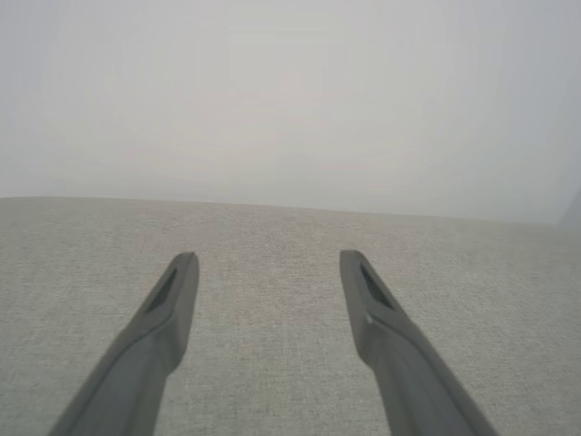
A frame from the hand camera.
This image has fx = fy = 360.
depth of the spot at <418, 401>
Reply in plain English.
Depth: 70 mm.
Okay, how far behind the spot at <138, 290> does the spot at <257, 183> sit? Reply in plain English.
That's about 318 mm.
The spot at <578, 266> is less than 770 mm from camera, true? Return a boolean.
true
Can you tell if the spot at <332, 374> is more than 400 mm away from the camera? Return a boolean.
false
